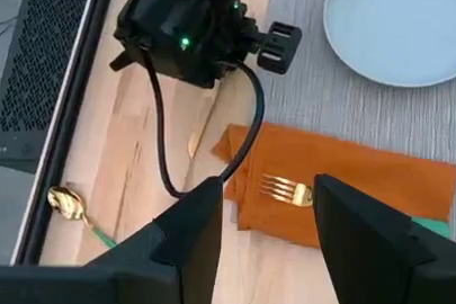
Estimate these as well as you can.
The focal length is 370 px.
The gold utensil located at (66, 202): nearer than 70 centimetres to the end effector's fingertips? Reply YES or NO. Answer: YES
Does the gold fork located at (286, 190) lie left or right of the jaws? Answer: Right
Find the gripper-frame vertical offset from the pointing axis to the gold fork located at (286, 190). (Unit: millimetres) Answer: Down: 154 millimetres
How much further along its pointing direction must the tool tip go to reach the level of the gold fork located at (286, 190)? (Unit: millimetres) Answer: 277 millimetres
